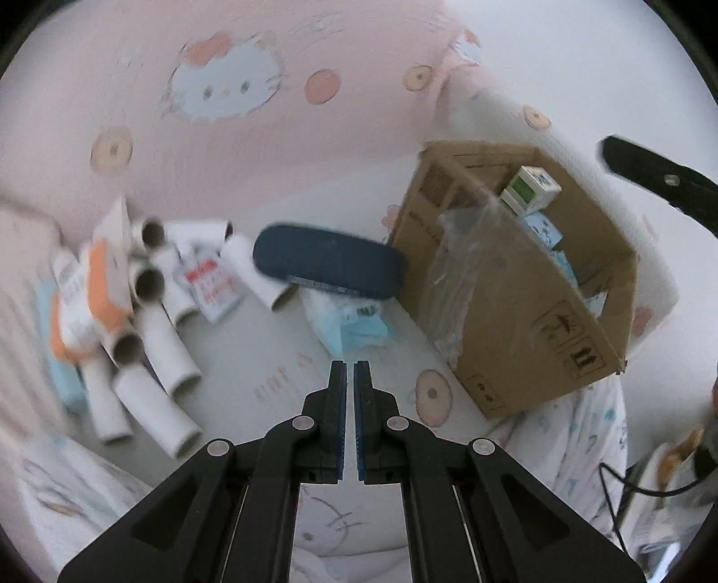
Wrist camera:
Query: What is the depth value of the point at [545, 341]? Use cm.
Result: 18.4
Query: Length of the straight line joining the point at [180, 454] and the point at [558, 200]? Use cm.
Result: 61.3
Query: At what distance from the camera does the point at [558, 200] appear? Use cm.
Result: 33.7
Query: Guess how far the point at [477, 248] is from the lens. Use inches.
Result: 7.7
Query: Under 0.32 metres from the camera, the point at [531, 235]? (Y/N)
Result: Y
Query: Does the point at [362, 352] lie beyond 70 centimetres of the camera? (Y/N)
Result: N
